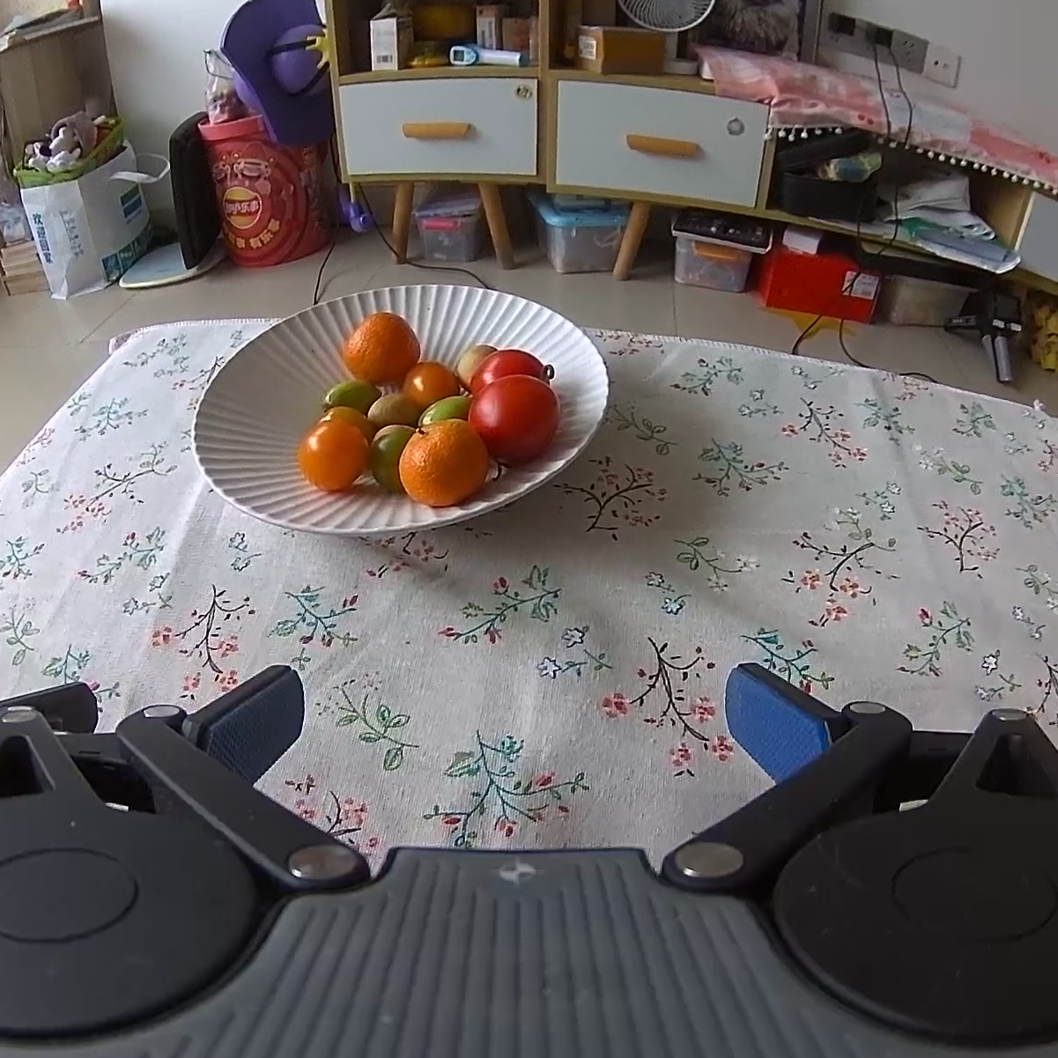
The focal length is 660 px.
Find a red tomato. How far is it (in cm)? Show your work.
Location: (517, 410)
Opposite edges: (494, 381), (542, 453)
Size in the image = √((542 - 494)² + (453 - 381)²) = 87 px
True size ≈ 3.7 cm
Distance = focal length · true size / size in the image = 660 · 3.7 / 87 = 28.1 cm
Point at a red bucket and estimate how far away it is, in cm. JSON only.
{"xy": [272, 191], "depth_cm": 116.0}
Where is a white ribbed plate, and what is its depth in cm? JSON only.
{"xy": [257, 410], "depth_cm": 32.6}
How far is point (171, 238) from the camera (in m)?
1.40
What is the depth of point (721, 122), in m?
0.91
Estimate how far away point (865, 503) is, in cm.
31.5
